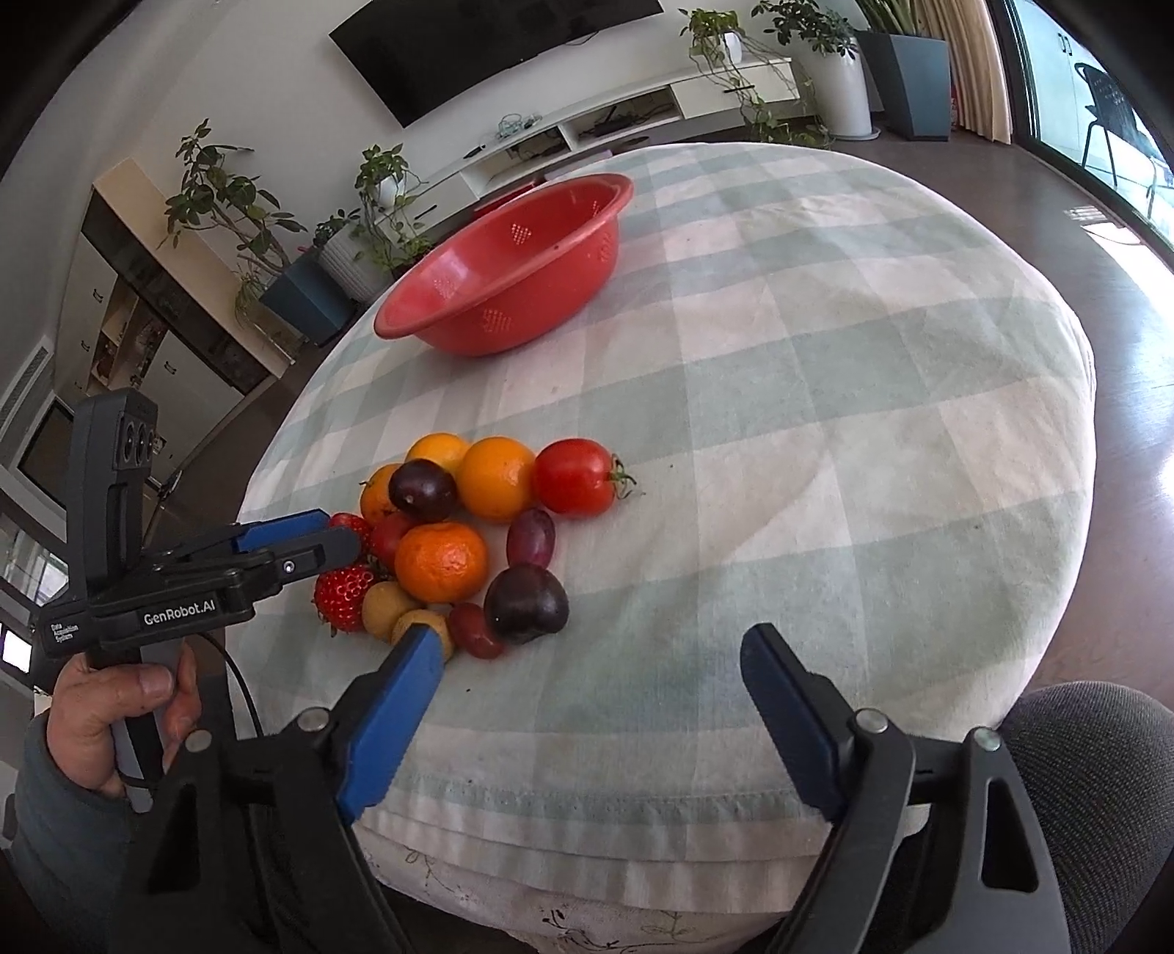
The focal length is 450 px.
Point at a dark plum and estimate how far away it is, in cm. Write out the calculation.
Pixel: (527, 604)
Edges: (512, 567), (536, 637)
Size in the image = sqrt((536 - 512)**2 + (637 - 567)**2) = 74 px
Actual size ~ 2.6 cm
Distance = focal length * actual size / size in the image = 450 * 2.6 / 74 = 15.8 cm
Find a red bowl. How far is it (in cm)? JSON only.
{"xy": [515, 273], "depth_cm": 19.6}
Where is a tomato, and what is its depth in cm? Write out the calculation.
Pixel: (580, 478)
Edges: (543, 504), (610, 453)
Size in the image = sqrt((610 - 543)**2 + (504 - 453)**2) = 84 px
Actual size ~ 3.2 cm
Distance = focal length * actual size / size in the image = 450 * 3.2 / 84 = 17.1 cm
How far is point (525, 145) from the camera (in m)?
1.65
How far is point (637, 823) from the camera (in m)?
0.11
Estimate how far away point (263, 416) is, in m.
2.29
